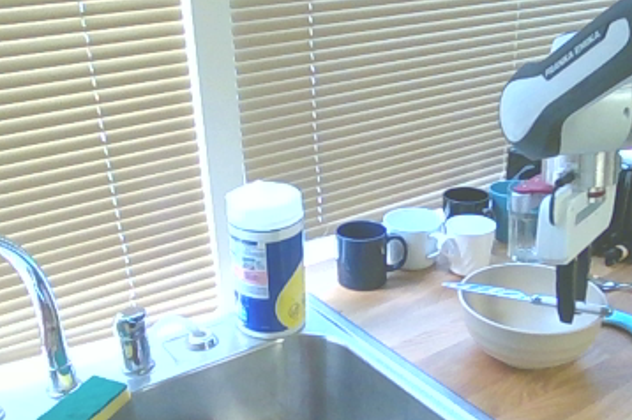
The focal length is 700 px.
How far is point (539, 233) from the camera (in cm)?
79.3
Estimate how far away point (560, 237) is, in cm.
77.9
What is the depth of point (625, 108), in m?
0.692
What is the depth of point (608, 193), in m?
0.900
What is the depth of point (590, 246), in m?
0.887
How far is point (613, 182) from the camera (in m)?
0.818
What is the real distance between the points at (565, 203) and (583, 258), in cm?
14.6
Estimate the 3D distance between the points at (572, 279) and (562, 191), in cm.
11.7
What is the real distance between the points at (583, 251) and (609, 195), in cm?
8.5
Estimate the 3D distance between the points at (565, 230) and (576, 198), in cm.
4.4
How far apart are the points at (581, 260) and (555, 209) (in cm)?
14.7
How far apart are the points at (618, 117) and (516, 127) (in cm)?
9.7
